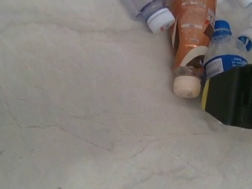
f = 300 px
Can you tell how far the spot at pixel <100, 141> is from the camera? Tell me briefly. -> About 0.312 meters from the camera.
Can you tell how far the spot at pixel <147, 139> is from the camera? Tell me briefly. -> About 0.336 meters from the camera.
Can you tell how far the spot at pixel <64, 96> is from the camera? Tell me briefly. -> About 0.314 meters from the camera.
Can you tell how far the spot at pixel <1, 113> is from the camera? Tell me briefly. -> About 0.282 meters from the camera.
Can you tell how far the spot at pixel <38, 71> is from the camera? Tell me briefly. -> About 0.312 meters from the camera.
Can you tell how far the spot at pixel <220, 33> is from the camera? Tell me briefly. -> About 0.383 meters from the camera.
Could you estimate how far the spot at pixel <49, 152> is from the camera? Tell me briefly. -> Roughly 0.287 meters.
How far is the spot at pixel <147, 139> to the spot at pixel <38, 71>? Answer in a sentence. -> That's roughly 0.137 meters.
